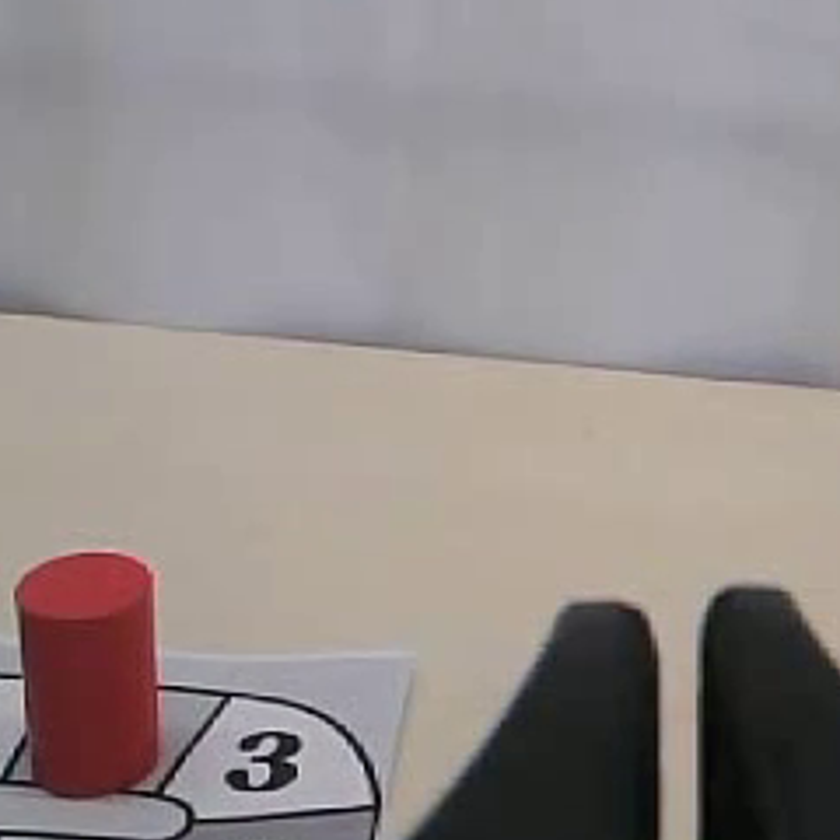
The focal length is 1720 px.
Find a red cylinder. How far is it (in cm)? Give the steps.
Position in the image: (89, 600)
Endpoints: (82, 554), (94, 791)
Size in the image = sqrt((94 - 82)^2 + (791 - 554)^2) = 237 px
True size: about 6.3 cm
Depth = focal length * true size / size in the image = 1720 * 6.3 / 237 = 45.7 cm
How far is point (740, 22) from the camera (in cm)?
67.9
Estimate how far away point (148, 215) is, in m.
0.73
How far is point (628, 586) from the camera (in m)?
0.57
